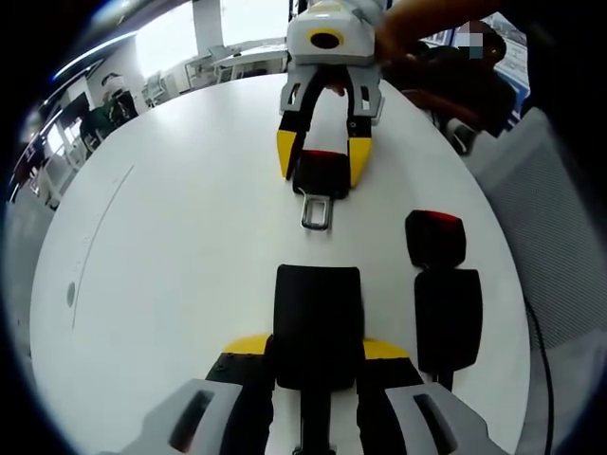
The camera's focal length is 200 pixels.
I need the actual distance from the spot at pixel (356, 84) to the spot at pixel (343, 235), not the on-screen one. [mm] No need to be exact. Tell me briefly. Approximately 147 millimeters.
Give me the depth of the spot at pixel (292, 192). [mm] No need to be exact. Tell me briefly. 189 millimeters.
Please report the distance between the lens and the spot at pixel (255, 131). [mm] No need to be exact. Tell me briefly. Somewhere near 251 millimeters.
